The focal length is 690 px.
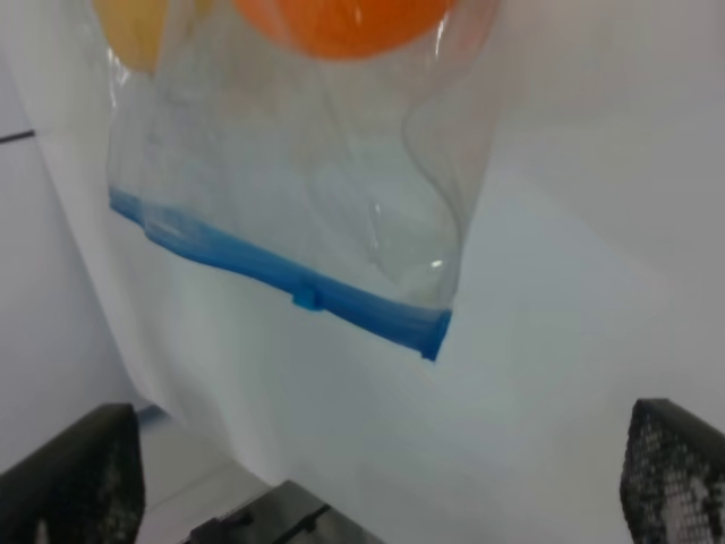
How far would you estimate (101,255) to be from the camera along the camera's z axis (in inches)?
29.76

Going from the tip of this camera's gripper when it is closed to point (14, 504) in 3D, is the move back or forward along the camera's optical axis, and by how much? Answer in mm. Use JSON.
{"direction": "back", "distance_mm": 36}

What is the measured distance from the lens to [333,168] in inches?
10.93

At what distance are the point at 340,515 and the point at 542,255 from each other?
0.894 feet

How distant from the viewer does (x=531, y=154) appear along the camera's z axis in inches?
7.50

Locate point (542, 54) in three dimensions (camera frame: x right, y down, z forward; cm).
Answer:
(4.4, -5.5, 17.7)

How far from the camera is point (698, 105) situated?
0.491 feet

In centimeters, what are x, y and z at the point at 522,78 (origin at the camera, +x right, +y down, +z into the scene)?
(4.1, -5.1, 18.4)

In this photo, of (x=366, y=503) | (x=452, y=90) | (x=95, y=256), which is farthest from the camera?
(x=95, y=256)

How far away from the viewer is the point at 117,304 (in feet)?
2.511

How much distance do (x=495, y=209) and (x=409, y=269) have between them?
0.059 m

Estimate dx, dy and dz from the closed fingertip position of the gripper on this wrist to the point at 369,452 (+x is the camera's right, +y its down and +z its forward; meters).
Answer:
(-0.003, 0.063, 0.236)

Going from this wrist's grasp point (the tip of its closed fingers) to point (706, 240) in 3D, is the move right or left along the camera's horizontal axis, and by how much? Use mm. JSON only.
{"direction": "right", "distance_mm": 74}

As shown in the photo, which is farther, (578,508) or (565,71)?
(578,508)

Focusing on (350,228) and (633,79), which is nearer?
(633,79)

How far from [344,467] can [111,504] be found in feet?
0.965

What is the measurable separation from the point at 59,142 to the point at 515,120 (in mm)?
667

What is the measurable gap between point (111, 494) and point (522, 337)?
0.478 feet

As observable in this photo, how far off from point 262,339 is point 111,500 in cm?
31.9

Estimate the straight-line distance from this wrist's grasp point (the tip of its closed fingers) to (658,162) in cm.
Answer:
9.4

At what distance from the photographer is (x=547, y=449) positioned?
23.4 cm

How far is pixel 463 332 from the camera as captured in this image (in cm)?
24.9

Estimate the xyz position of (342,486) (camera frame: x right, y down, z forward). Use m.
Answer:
(-0.016, 0.126, 0.406)

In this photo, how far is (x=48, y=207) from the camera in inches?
33.34

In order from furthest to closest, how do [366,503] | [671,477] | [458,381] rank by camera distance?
[366,503], [458,381], [671,477]

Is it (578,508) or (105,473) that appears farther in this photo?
(578,508)

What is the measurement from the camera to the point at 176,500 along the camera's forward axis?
1.358 meters
